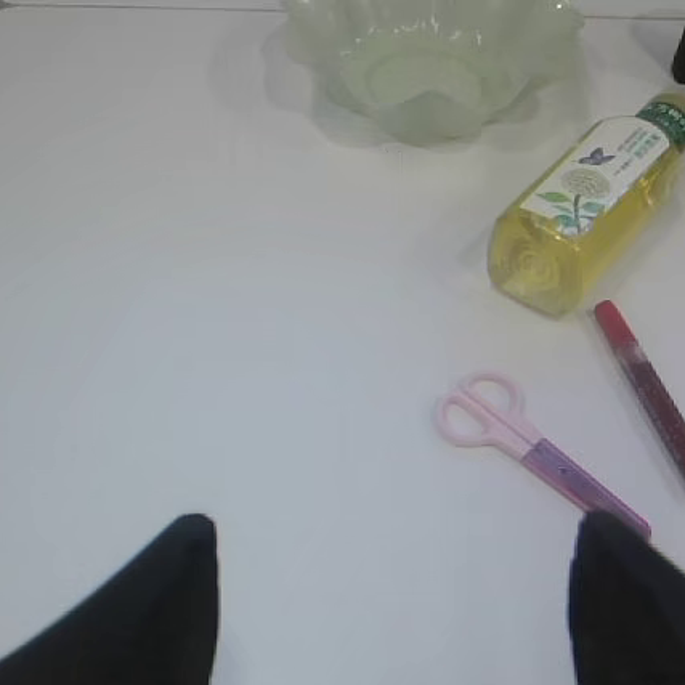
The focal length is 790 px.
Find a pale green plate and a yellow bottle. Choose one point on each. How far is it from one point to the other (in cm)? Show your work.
Pale green plate: at (429, 64), depth ≈ 62.8 cm
Yellow bottle: at (587, 191), depth ≈ 44.4 cm
Difference across the image ≈ 15.9 cm
Depth difference = 62.8 − 44.4 = 18.4 cm
Distance = √(difference across the image² + depth difference²) = √(15.9² + 18.4²) = 24.3 cm
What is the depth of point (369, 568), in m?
0.366
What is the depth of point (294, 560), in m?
0.368
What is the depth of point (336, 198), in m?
0.526
